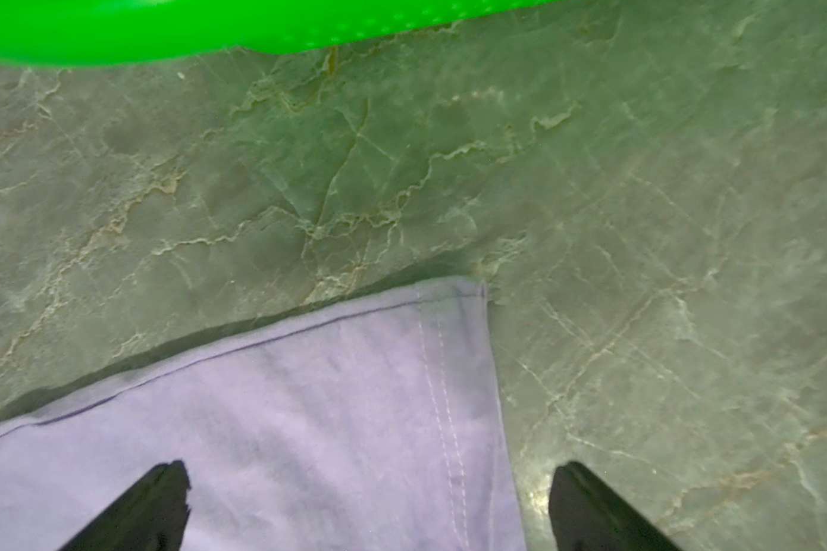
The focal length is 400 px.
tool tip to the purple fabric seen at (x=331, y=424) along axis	39 millimeters
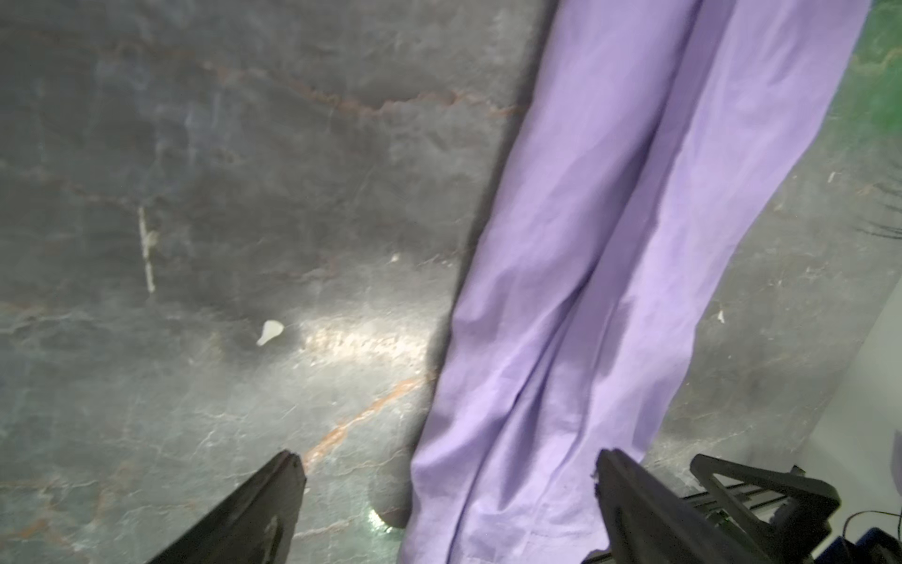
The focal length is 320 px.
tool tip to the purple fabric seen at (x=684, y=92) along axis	94 millimeters
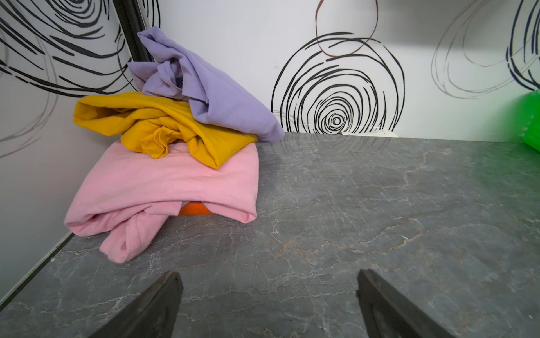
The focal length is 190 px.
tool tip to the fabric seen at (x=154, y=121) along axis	170 millimeters
